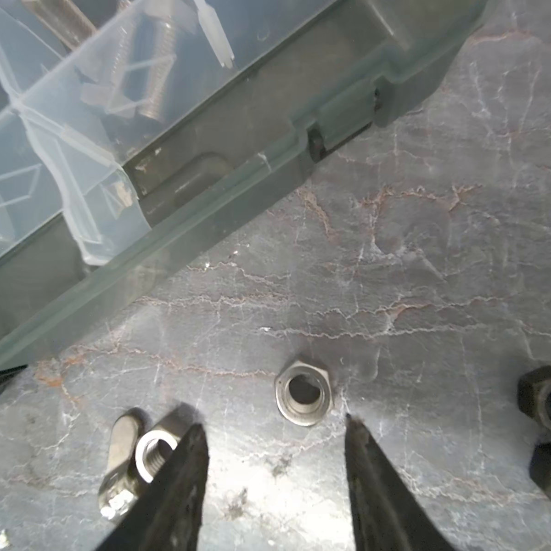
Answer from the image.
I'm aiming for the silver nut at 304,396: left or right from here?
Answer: Right
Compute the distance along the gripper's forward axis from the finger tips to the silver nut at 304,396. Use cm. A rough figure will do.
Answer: Approximately 4 centimetres
